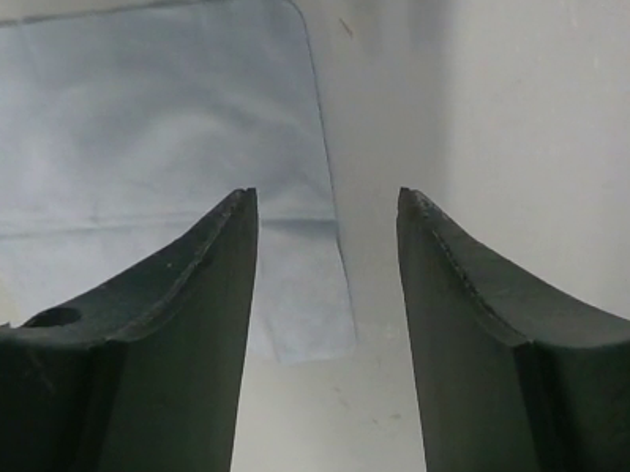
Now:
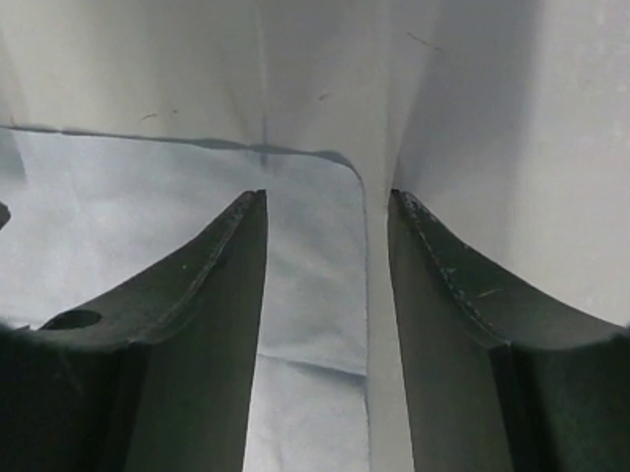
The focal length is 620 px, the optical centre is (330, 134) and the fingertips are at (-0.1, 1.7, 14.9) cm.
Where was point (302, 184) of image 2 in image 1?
[250, 27]
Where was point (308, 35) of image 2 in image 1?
out of view
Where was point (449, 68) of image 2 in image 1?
out of view
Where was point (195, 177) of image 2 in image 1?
[151, 42]
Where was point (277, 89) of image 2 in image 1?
out of view
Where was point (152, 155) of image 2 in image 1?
[109, 28]
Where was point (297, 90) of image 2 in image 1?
out of view
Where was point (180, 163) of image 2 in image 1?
[136, 30]
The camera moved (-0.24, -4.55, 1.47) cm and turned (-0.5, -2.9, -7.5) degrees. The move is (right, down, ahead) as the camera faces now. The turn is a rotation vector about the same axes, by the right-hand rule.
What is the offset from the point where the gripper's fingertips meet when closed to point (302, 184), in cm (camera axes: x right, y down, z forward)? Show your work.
Same point in image 1: (250, 27)
Lens distortion: small
With the camera's turn undone = (250, 27) rotated by (0.5, 2.9, 7.5) degrees = (296, 14)
Disparity in y = 14 − 184 = -170 px
Pixels from centre = 14 − 134 = -120 px
Depth = (focal length × move down − pixels from centre × move ahead) / disparity = (620 × (-4.55) − (-120) × 1.47) / (-170) = (-2821 − (-176.4)) / (-170) = -2644.6 / (-170) = 15.6 cm
Right of the camera = (x − centre x) × depth / focal length = (302 − 330) × 15.6 / 620 = -0.7 cm
Down from the camera = (y − centre y) × depth / focal length = (184 − 134) × 15.6 / 620 = 1.3 cm
Offset = (right, down, depth) − fingertips = (-0.7, 1.3, 15.6) − (-0.1, 1.7, 14.9) = (-0.6, -0.4, 0.7) cm
Would closing now pinch that exact spot? maybe
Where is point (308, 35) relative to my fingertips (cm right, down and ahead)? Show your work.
Same point in image 1: out of view, so can't triangulate
Depth ≈ 13.8 cm
Right of the camera = (x − centre x) × depth / focal length = (308 − 330) × 13.8 / 620 = -0.5 cm
Down from the camera = (y − centre y) × depth / focal length = (35 − 134) × 13.8 / 620 = -2.2 cm
Offset = (right, down, depth) − fingertips = (-0.5, -2.2, 13.8) − (-0.1, 1.7, 14.9) = (-0.4, -3.9, -1.1) cm
Would closing now pinch that exact spot? no
